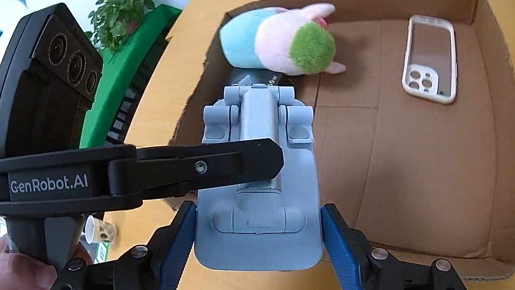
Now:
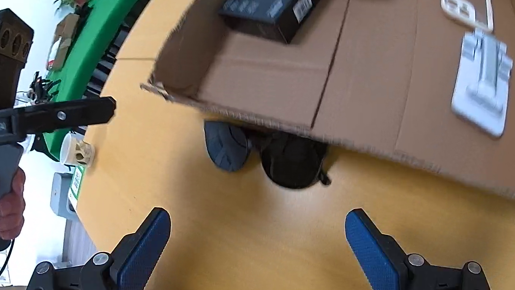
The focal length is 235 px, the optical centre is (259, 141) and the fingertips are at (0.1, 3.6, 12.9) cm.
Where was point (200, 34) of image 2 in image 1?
[195, 139]
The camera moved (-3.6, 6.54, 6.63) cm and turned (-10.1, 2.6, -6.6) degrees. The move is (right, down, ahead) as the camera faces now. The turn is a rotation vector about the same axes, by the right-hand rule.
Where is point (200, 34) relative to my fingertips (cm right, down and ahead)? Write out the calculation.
Same point in image 1: (195, 139)
Lens distortion: too large to triangulate
Depth: about 28.4 cm
Right of the camera: about -7.9 cm
Down from the camera: about -14.4 cm
From the fingertips = (right, down, depth) - fingertips = (-7.9, -14.4, 28.4) - (0.1, 3.6, 12.9) = (-8.0, -18.0, 15.5) cm
Between the fingers? no
